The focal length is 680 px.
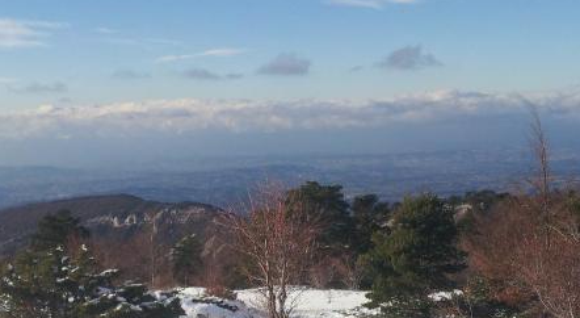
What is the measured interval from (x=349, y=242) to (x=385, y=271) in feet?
52.1

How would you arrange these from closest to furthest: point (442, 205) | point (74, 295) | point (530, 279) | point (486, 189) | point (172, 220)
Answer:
point (74, 295)
point (530, 279)
point (442, 205)
point (486, 189)
point (172, 220)

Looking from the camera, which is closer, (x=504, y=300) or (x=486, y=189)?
(x=504, y=300)

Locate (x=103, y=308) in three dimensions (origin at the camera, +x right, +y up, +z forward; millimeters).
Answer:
(-3305, -2633, 11694)

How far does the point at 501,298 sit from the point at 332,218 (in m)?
16.0

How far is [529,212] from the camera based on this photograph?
2596cm

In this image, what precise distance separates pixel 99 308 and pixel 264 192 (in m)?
8.48

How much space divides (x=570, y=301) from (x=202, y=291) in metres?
13.7

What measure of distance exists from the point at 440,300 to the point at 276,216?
7.37m

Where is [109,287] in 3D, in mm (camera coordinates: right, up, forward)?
(-3478, -2465, 12790)

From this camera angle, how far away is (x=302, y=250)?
65.3 feet

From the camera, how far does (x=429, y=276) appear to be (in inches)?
821

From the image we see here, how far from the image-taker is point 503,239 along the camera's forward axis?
2408cm

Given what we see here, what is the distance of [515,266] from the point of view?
17.3 metres

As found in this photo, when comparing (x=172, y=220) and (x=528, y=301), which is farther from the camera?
(x=172, y=220)

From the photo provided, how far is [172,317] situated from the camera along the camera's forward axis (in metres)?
12.5

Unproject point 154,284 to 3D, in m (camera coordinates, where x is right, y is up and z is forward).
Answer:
(-5.72, -5.28, 28.15)

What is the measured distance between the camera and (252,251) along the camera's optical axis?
19.2 m

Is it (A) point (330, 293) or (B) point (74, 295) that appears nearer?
(B) point (74, 295)

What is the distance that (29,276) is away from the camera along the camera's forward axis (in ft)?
38.6

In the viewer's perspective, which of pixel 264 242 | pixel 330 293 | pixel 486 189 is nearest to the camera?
pixel 264 242

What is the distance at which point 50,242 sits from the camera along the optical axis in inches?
1010

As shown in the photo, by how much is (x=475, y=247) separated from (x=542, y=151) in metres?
4.24
